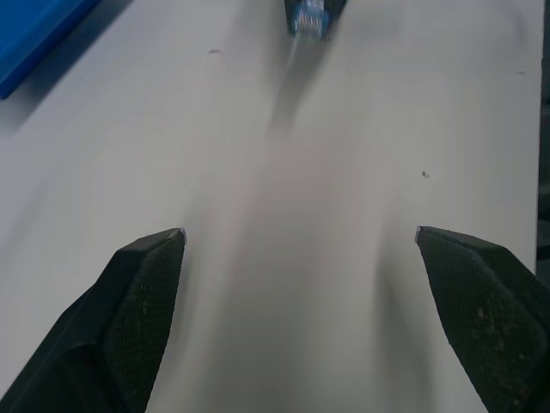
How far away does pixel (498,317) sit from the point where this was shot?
Roughly 66mm
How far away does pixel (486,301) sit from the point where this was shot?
Roughly 69mm
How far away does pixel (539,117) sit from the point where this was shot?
Roughly 164mm
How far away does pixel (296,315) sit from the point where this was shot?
Roughly 124mm
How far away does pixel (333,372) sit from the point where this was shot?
Roughly 114mm
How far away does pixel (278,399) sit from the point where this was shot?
Roughly 111mm
